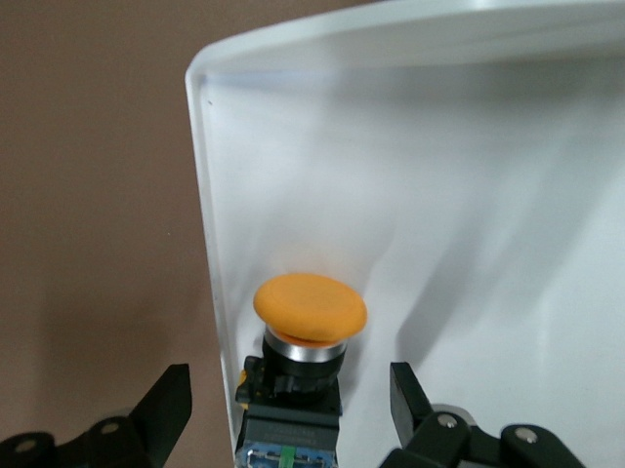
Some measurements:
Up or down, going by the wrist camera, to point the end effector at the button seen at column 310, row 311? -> That's a move up.
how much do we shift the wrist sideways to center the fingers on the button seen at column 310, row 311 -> It comes to 0.01 meters to the right.
